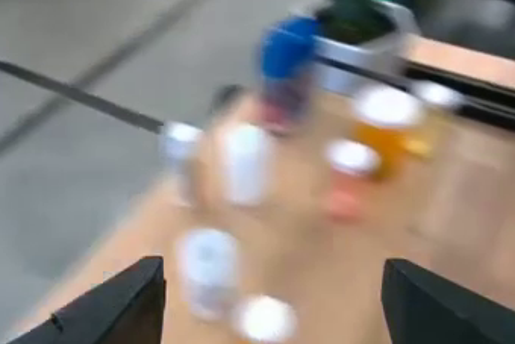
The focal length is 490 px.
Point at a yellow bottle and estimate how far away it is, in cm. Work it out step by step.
Location: (385, 106)
Edge pixels: (388, 87), (388, 176)
Apparent size = 176 - 87 = 89 px
True size ~ 7.2 cm
Depth = focal length * true size / apparent size = 490 * 7.2 / 89 = 39.6 cm
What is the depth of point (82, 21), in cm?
251.5
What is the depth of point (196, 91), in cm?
211.6
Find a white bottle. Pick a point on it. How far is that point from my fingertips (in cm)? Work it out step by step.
Where the fingertips would meet: at (284, 282), depth ~ 11.0 cm
White bottle: at (247, 144), depth ~ 35.7 cm
Forward = object depth - fingertip depth = 35.7 - 11.0 = 24.7 cm
Right of the fingertips ~ -0.4 cm
Down from the fingertips ~ -5.7 cm
Total distance = sqrt(forward**2 + right**2 + down**2) = sqrt(24.7**2 + (-0.4)**2 + (-5.7)**2) = 25.4 cm
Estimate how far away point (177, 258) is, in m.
0.36
